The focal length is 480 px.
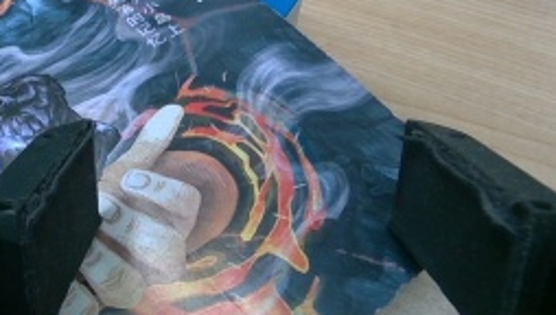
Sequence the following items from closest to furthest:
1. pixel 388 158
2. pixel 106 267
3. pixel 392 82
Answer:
pixel 106 267 → pixel 388 158 → pixel 392 82

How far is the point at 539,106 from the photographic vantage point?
0.181 m

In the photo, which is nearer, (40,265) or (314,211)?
(40,265)

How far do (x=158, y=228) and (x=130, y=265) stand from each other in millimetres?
11

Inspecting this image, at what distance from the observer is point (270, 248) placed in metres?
0.101

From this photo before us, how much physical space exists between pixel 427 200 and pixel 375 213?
0.019m

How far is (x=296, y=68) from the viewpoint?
0.124 meters

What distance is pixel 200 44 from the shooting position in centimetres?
12.8

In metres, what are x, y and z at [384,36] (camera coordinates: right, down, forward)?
(0.042, -0.050, 0.198)

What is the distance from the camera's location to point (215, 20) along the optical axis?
133mm

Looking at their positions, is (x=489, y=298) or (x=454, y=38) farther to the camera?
(x=454, y=38)

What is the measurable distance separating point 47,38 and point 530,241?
12.5cm

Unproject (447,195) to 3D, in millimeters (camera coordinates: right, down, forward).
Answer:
(26, 6, 80)

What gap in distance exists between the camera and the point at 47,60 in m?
0.125

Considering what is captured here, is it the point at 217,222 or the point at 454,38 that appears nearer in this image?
the point at 217,222

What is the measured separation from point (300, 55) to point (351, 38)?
0.257ft

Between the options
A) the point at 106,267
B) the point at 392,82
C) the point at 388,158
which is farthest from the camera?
the point at 392,82

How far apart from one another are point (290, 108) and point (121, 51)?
0.164 ft

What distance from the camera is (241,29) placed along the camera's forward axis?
13.2 centimetres

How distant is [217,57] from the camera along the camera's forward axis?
12.6cm

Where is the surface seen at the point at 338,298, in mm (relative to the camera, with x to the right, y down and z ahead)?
(11, 27, 98)

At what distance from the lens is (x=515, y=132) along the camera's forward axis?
0.176 m

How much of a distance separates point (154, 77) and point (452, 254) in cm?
8.1
